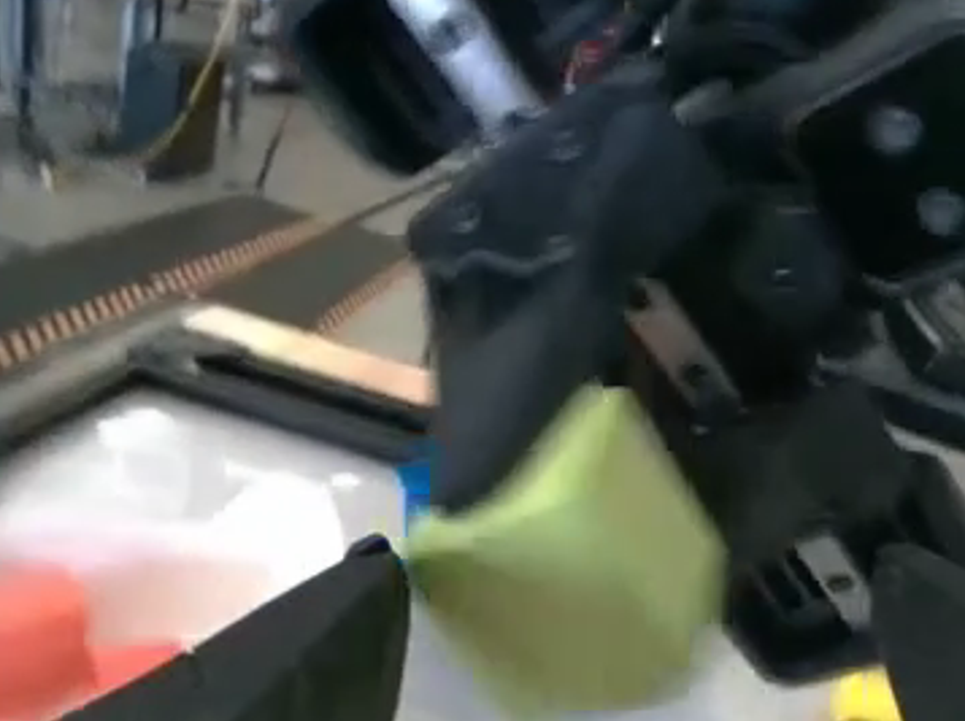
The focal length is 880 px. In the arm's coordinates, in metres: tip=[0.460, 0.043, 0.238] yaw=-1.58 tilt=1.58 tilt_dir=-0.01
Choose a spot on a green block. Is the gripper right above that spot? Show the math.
Green block: pixel (560, 560)
Where the gripper would land: (643, 592)
Offset right in the picture ≈ -0.011 m
Offset up in the picture ≈ -0.001 m
Picture right, in the arm's axes = (cos(yaw), sin(yaw)) = (cos(-1.58), sin(-1.58)) = (-0.009, -1.000)
Picture up, in the arm's axes = (-sin(yaw), cos(yaw)) = (1.000, -0.009)
Move = offset right × picture right + offset up × picture up = -0.011 × (-0.009, -1.000) + (-0.001) × (1.000, -0.009) = (-0.001, 0.011) m
Target = tip + move = (0.460, 0.043) + (-0.001, 0.011) = (0.459, 0.054) m
Length of the move = √((-0.001)² + 0.011²) = 0.011 m
Lined up (within 0.02 m)? 0.011 < 0.02, so yes
